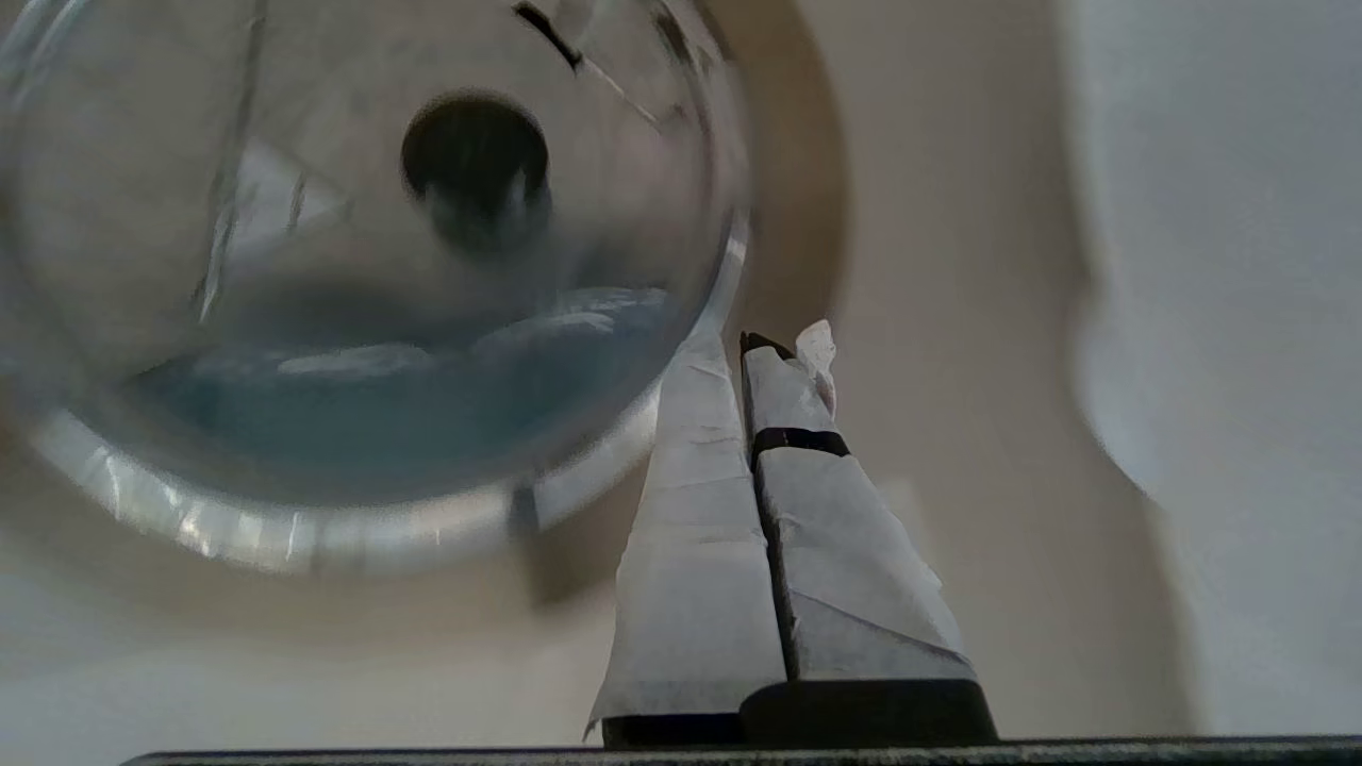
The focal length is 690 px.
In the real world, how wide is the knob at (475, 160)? 4.8 cm
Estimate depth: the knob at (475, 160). 23.1 cm
